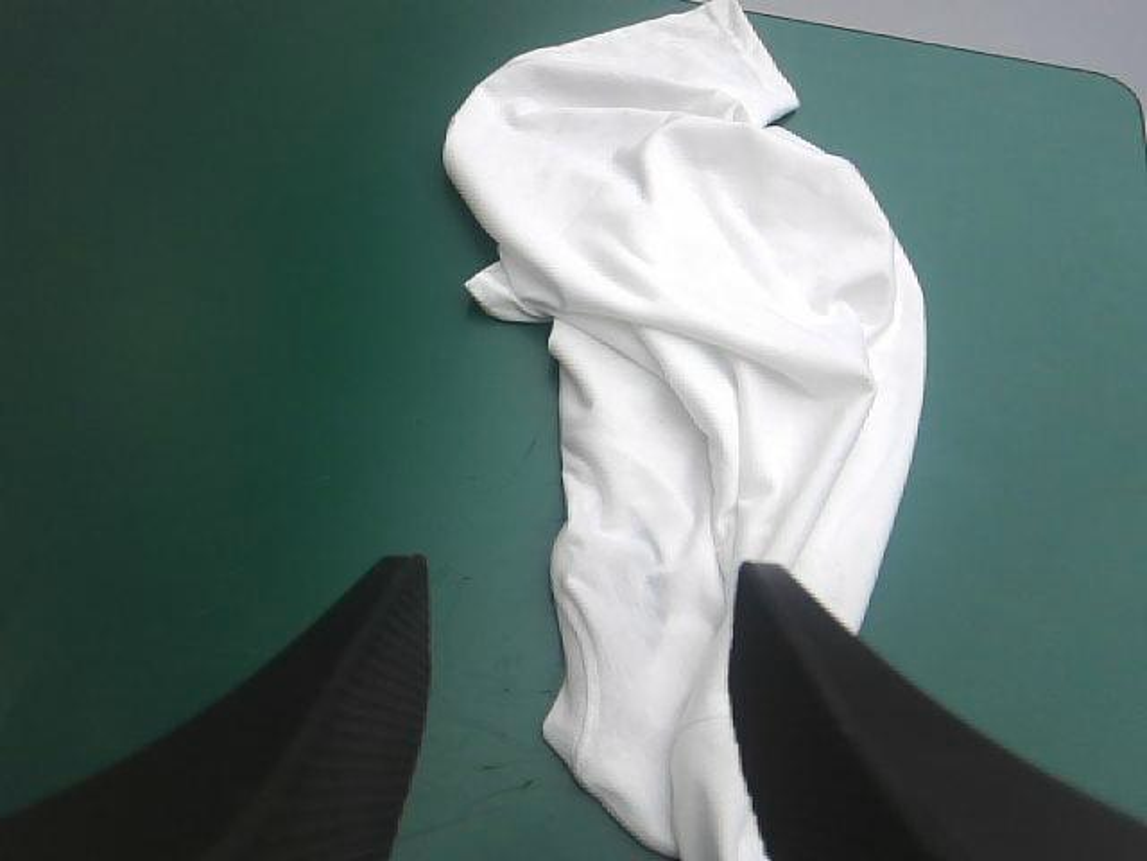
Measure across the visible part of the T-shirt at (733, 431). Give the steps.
Actual span ≈ 21.0 cm
Endpoints: (563, 461), (922, 398)
Span in pixels = √((922 − 563)² + (461 − 398)²) = 364 px
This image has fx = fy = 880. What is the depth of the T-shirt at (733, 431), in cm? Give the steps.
Depth = focal length × actual span ÷ span in pixels = 880 × 21.0 ÷ 364 = 50.8 cm
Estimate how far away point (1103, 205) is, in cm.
60.4
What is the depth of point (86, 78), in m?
0.610
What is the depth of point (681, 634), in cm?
44.0
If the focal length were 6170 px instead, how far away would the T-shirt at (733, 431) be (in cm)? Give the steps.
Depth = focal length × actual span ÷ span in pixels = 6170 × 21.0 ÷ 364 = 356.0 cm
